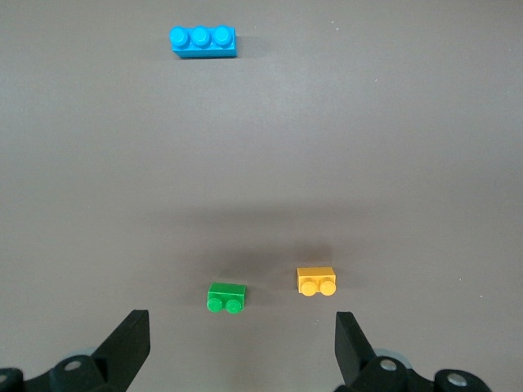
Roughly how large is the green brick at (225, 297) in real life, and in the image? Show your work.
Physical span ≈ 6.2 cm
Opposite edges: (207, 296), (244, 299)
Span in the image = √((244 - 207)² + (299 - 296)²) = 37 px
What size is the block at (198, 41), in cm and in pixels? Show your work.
Physical span ≈ 9.3 cm
Opposite edges: (171, 42), (235, 41)
Span in the image = √((235 - 171)² + (42 - 41)²) = 64 px
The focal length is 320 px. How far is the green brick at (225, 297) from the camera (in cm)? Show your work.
Depth = focal length · physical span / span in the image = 320 · 6.2 / 37 = 53.6 cm
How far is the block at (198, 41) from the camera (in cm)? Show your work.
Depth = focal length · physical span / span in the image = 320 · 9.3 / 64 = 46.5 cm
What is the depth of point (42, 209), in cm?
55.3
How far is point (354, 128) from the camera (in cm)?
52.2
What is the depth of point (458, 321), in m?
0.584
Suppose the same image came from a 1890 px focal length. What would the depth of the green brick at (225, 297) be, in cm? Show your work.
Depth = focal length · physical span / span in the image = 1890 · 6.2 / 37 = 316.7 cm
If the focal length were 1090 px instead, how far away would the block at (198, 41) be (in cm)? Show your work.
Depth = focal length · physical span / span in the image = 1090 · 9.3 / 64 = 158.4 cm
